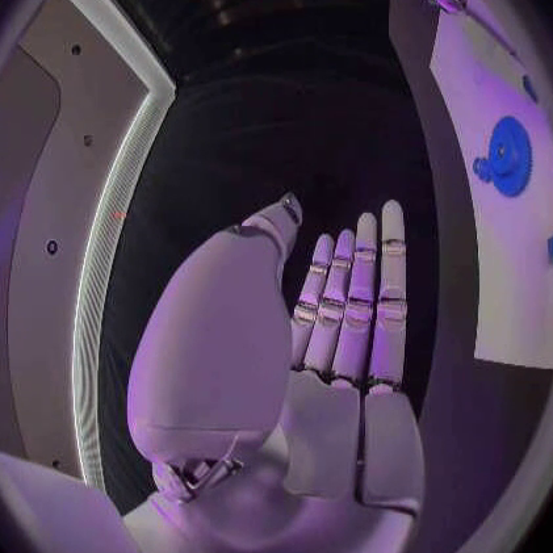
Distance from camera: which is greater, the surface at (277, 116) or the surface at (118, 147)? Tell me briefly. the surface at (118, 147)
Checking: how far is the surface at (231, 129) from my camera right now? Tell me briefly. I'd estimate 0.76 m.
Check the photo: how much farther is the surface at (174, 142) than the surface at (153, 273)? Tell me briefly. The gap is 0.18 m.
